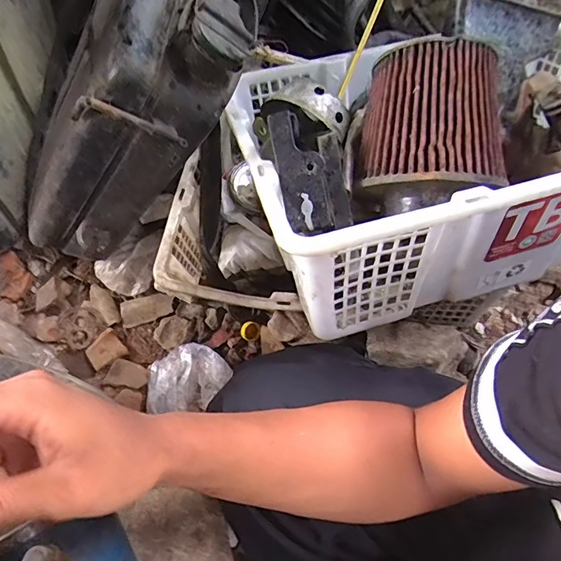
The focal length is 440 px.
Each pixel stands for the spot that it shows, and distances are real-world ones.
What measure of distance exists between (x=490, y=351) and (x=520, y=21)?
437 mm

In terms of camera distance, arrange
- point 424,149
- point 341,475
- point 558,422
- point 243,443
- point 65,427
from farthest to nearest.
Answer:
point 424,149
point 341,475
point 243,443
point 558,422
point 65,427

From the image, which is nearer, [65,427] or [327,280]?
[65,427]

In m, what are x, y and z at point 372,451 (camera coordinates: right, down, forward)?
(0.073, 0.135, 0.345)

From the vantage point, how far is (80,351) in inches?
26.33

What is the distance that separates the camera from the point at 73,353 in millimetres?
666

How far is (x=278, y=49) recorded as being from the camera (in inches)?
23.44

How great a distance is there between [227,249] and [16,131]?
1.120 ft

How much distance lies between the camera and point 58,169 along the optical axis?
488 millimetres

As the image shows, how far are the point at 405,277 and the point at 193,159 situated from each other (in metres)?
0.297

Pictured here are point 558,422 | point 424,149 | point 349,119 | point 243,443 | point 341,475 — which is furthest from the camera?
point 349,119

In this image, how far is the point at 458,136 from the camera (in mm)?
369

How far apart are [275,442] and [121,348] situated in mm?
440

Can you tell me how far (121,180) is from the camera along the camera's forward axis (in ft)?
1.628

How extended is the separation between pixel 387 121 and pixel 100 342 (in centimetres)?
51.9

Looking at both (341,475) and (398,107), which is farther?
(398,107)

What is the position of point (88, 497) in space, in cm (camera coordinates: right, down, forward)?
(-9.6, 10.9, 21.9)

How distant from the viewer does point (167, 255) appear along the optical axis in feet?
1.704

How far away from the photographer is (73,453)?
0.223 meters

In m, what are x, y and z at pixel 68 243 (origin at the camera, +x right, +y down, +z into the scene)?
(-0.297, -0.052, 0.613)

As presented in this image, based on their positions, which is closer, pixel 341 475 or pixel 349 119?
pixel 341 475

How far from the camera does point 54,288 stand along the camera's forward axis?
0.673m

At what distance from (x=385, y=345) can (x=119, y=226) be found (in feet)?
1.309
